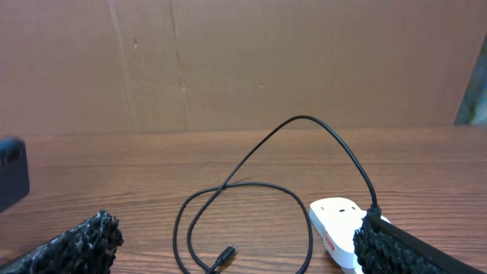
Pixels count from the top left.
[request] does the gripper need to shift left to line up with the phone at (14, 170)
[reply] yes
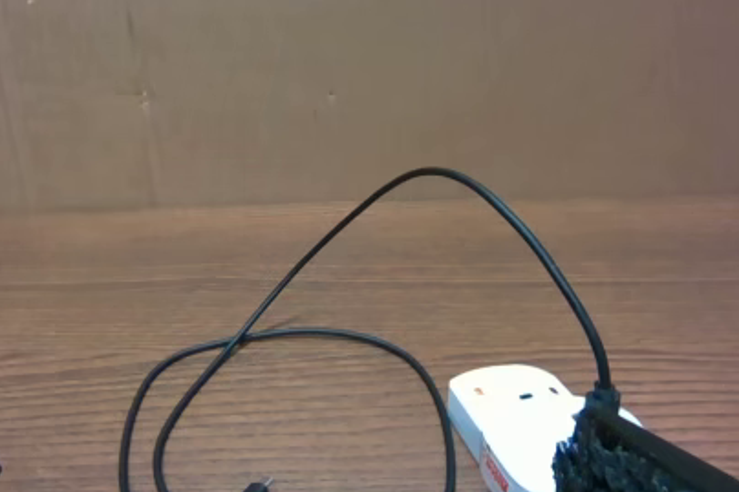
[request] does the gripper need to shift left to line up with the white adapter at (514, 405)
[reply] no
